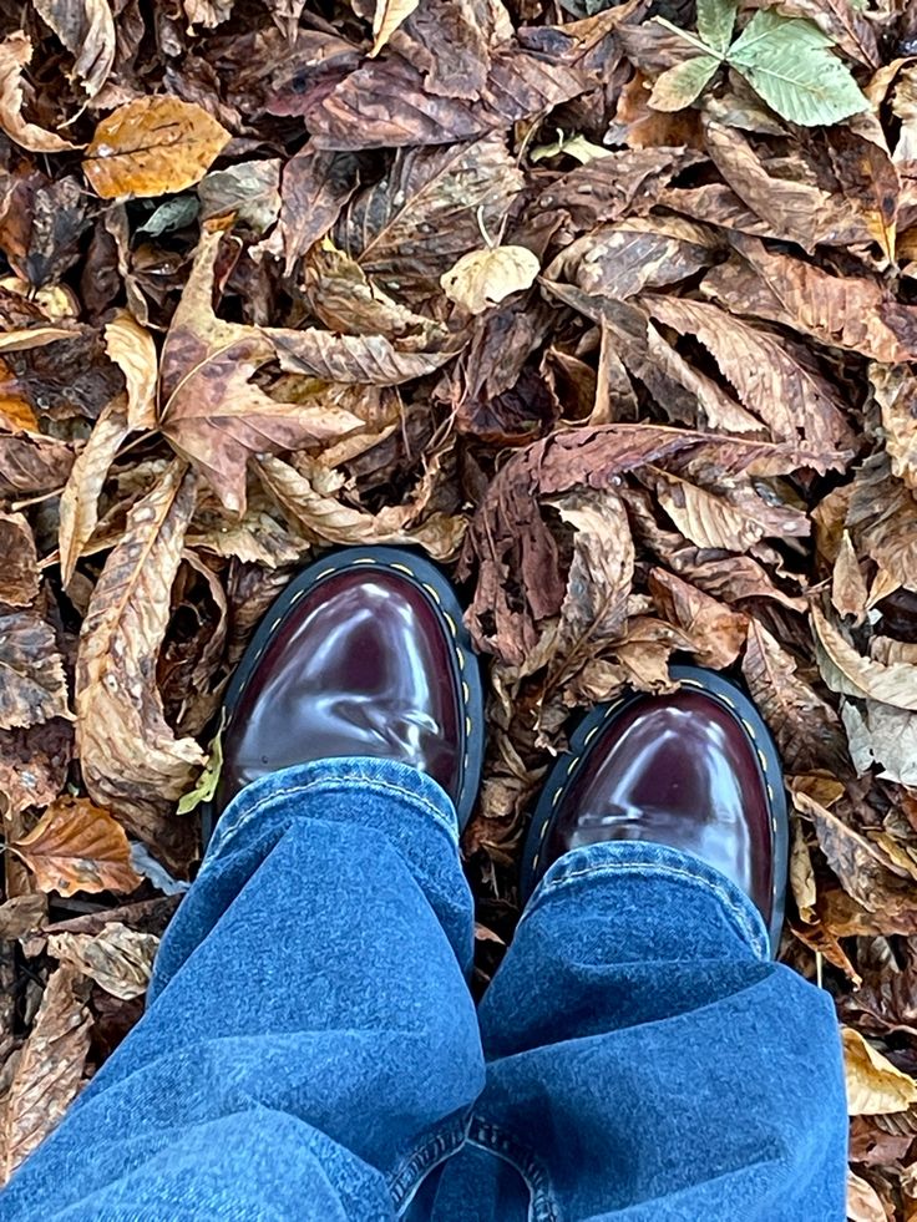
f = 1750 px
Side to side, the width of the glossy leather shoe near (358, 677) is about 10.5cm.
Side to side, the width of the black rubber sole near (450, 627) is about 9.5cm.
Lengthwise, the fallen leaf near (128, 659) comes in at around 14.1cm.
